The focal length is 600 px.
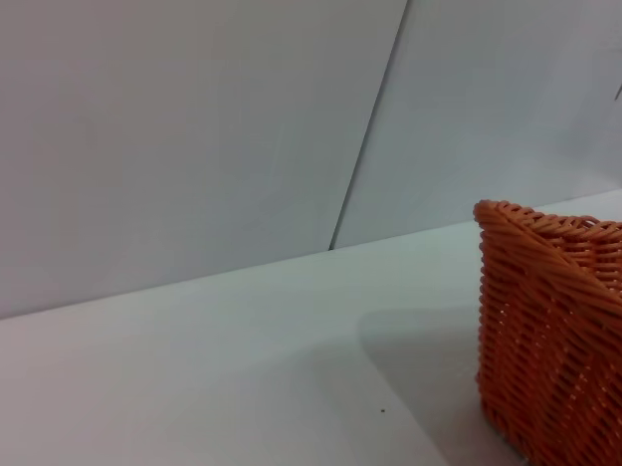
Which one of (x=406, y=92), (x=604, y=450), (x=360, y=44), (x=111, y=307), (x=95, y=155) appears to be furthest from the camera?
(x=406, y=92)

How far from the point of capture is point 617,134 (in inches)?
27.85

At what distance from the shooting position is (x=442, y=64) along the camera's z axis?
0.401m

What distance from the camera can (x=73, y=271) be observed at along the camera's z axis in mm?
284

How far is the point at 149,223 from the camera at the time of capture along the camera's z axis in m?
0.301

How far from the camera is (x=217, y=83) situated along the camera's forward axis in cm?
28.7

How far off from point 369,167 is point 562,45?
22.4 centimetres

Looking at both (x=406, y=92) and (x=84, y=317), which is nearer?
(x=84, y=317)

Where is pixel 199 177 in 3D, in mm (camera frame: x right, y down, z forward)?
(-57, -28, 308)

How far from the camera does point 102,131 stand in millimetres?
259

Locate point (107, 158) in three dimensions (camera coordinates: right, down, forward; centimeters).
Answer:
(-8.9, -3.3, 26.7)

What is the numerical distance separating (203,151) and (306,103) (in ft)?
0.220

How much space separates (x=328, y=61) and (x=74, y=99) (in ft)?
0.460

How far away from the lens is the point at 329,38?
32.1 centimetres

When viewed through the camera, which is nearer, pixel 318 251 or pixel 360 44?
pixel 360 44

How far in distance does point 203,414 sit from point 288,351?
65 millimetres

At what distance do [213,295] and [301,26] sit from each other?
148 mm

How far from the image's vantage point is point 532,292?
0.243 meters

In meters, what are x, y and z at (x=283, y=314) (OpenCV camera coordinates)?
(-0.015, 0.045, 0.334)

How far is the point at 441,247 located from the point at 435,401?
0.200 meters

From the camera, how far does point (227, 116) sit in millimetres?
300

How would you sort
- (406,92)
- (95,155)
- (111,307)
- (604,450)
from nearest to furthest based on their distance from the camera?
(604,450), (95,155), (111,307), (406,92)

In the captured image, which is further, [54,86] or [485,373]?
[485,373]
